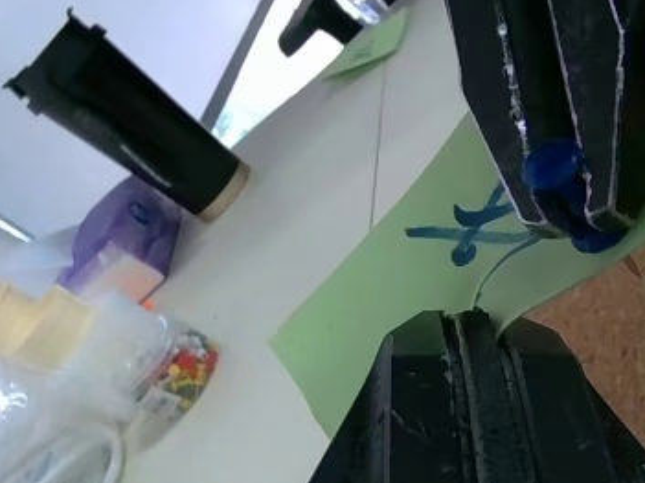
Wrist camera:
1. How far apart are the spot at (26,386) and the green note at (396,267) in real space, point to point in cm? (Use not visible if it's out of view.)
Roughly 41.8 cm.
2. does the spot at (190,421) exceed 30 cm in distance from the camera
Yes.
3. Give me the range from the camera to the spot at (526,129). Give it in cm.
Roughly 8.2 cm.
